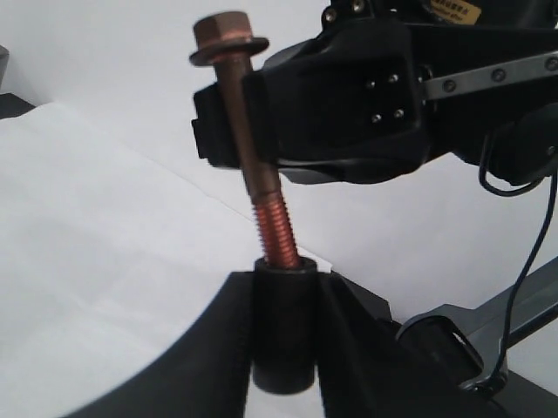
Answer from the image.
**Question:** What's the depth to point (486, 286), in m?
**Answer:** It's roughly 0.727 m from the lens.

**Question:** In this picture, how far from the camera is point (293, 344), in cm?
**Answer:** Its depth is about 10.9 cm.

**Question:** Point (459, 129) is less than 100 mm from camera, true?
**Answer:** no

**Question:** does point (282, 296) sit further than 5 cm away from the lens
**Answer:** yes

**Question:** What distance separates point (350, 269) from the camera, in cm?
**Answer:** I'd say 76.7 cm.

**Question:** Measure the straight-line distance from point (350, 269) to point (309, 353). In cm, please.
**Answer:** approx 67.3 cm

